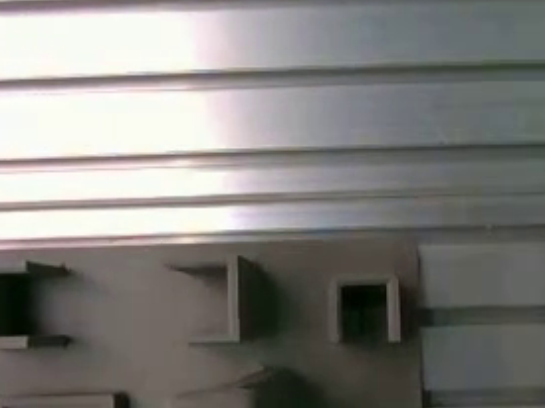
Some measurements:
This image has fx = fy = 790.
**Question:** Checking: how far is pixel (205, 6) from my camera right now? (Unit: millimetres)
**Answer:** Somewhere near 414 mm.

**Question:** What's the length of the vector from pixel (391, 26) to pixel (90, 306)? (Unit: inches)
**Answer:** Straight line: 7.9 in.

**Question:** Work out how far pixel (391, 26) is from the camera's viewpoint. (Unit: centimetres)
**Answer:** Around 39.7 cm.

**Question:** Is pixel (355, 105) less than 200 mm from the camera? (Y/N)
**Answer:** N

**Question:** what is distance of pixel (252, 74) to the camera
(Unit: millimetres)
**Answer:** Pixel (252, 74) sits about 406 mm away.

